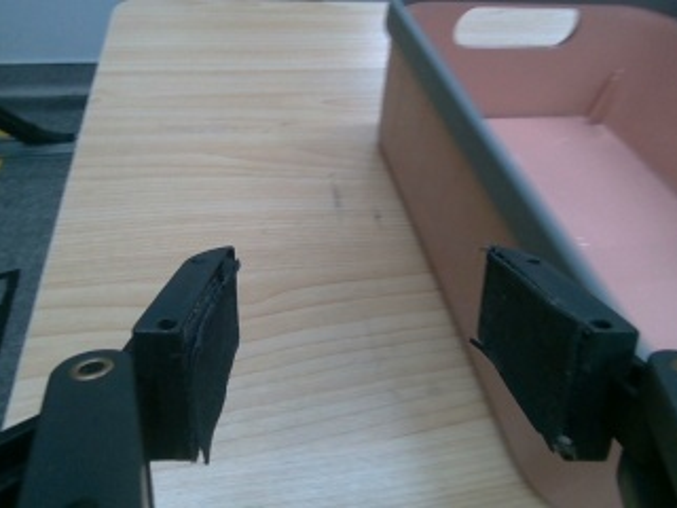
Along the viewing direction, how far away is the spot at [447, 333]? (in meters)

0.214

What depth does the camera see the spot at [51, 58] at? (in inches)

48.0

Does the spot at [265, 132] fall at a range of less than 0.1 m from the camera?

Nope.

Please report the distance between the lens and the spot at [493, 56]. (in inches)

11.8

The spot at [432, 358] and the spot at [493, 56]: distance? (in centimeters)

20.7

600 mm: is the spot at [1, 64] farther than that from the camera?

Yep.

